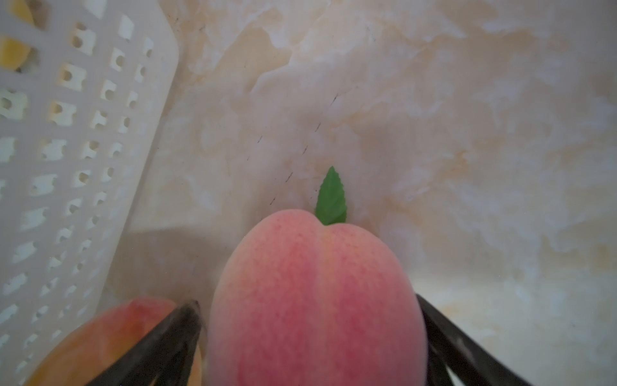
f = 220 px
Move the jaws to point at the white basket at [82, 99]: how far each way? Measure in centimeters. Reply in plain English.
7.6 centimetres left and 8.0 centimetres up in the gripper's own frame.
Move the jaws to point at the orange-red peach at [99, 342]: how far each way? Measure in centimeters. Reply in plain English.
8.1 centimetres left and 0.3 centimetres down in the gripper's own frame.
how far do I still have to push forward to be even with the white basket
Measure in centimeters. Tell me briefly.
1.5 centimetres.
